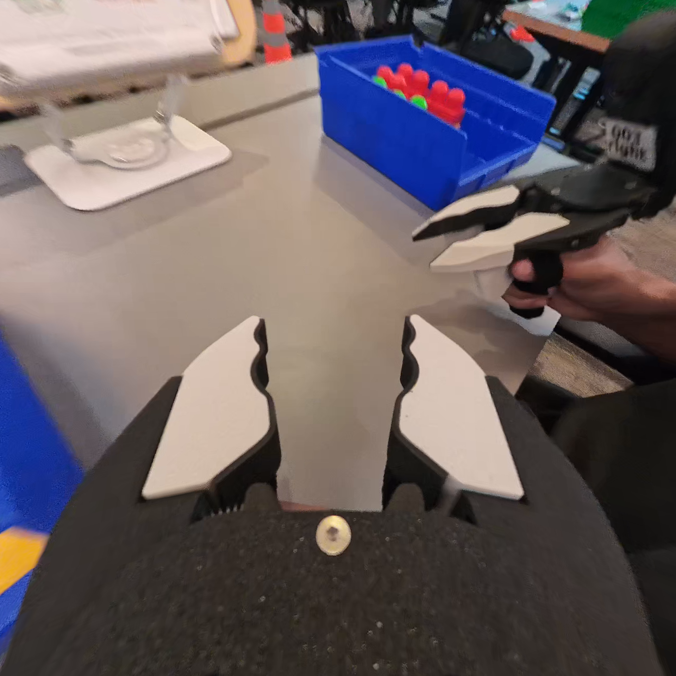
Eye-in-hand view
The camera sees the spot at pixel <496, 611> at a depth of 4.1 cm.
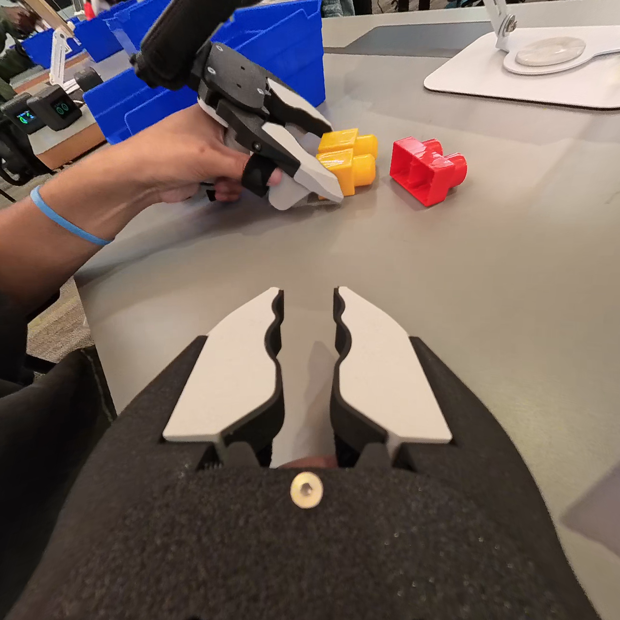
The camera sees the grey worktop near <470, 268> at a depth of 19.0 cm.
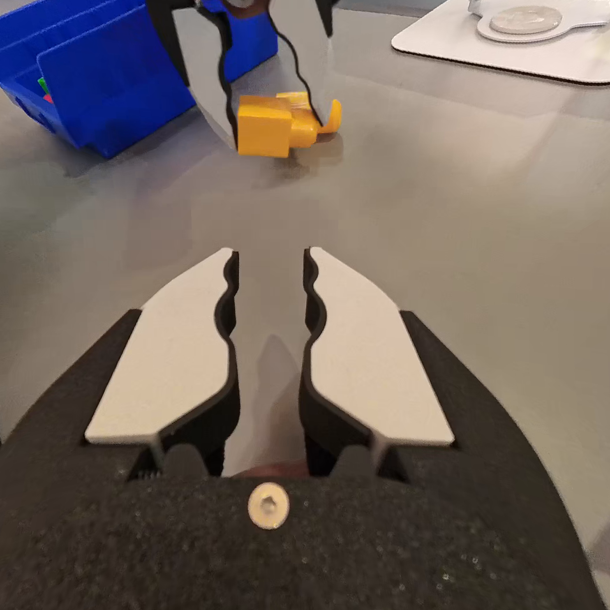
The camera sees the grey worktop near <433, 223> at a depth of 22.8 cm.
